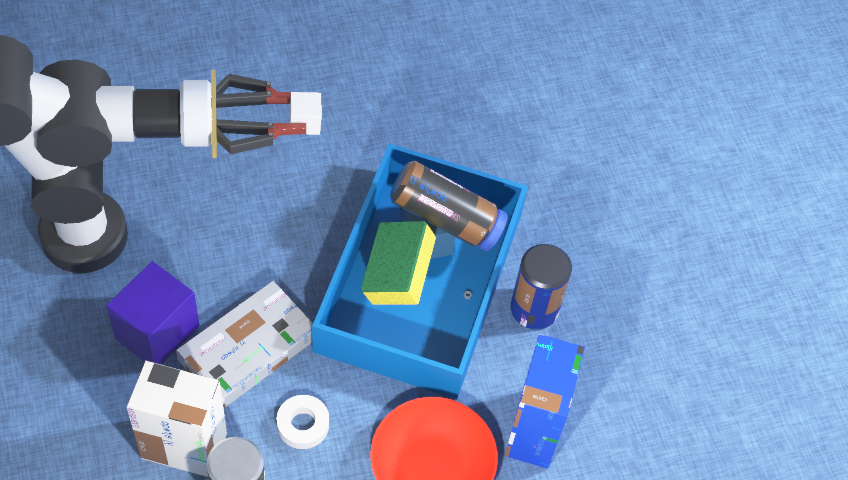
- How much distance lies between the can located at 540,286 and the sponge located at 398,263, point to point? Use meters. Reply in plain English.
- A string stretched from the can located at 540,286 to the sponge located at 398,263 would measure 0.18 metres.
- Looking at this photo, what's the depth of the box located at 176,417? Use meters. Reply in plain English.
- The camera is separated from the box located at 176,417 by 1.64 metres.
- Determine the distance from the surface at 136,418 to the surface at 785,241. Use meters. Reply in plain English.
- The surface at 136,418 and the surface at 785,241 sit about 0.93 metres from each other.
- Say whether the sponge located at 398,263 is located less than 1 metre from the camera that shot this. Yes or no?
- No.
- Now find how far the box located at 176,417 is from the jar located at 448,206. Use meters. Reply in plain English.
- The jar located at 448,206 and the box located at 176,417 are 0.45 metres apart.
